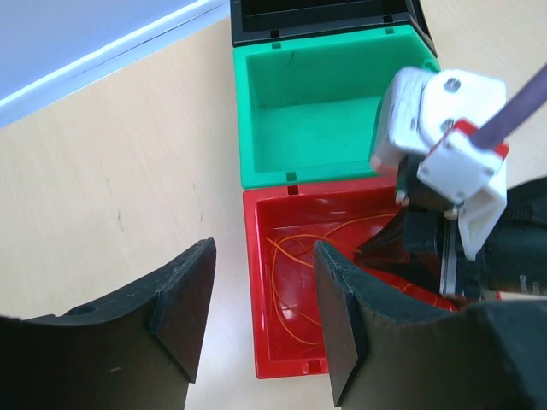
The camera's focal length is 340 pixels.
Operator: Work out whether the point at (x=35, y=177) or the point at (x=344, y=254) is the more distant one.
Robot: The point at (x=35, y=177) is farther.
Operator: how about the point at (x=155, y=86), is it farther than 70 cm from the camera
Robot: nope
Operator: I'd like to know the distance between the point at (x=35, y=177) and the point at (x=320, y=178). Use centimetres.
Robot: approx 29.6 cm
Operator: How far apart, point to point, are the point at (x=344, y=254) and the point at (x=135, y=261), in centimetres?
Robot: Somewhere around 18.8 cm.
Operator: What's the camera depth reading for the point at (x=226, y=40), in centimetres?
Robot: It's 36.5 cm away.
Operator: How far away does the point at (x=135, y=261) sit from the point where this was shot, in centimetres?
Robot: About 30.4 cm.
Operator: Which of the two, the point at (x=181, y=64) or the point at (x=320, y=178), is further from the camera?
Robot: My answer is the point at (x=181, y=64).
